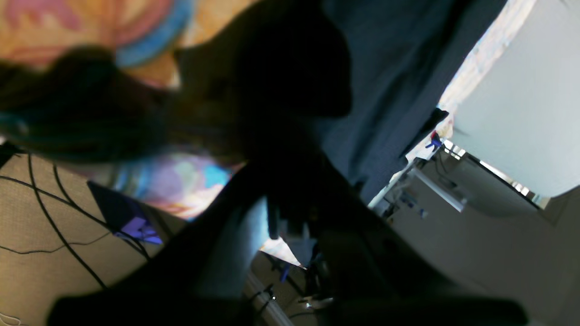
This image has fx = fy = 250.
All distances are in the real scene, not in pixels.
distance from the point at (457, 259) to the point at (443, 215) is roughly 0.36 metres
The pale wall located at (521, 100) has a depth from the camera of 0.76 metres.
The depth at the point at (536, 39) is 0.64 metres.
